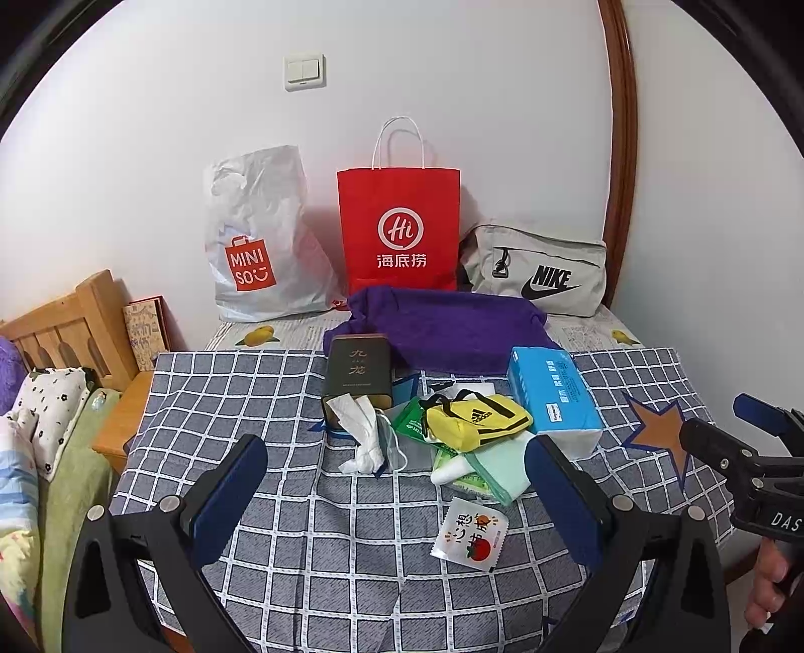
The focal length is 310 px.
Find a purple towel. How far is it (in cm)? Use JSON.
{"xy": [453, 332], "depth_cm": 53.5}
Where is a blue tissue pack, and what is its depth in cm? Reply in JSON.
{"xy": [545, 379], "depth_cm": 34.7}
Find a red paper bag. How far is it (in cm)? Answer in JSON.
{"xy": [400, 227], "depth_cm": 55.1}
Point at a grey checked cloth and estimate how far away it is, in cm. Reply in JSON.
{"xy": [327, 563], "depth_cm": 22.3}
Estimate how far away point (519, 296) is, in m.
0.59
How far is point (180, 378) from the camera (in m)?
0.42
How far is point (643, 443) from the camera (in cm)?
30.4
